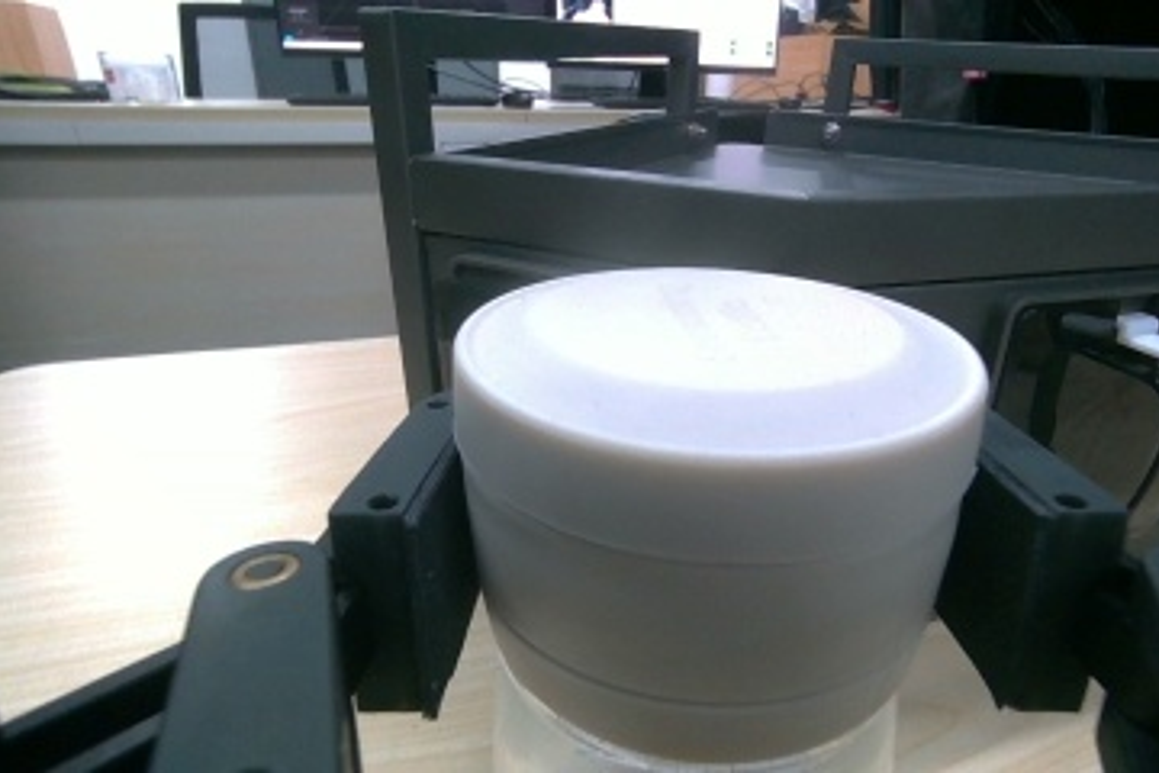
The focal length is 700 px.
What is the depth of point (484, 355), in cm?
7.7
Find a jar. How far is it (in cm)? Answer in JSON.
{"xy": [719, 484], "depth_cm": 6.1}
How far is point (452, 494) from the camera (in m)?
0.083
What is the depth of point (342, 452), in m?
0.369
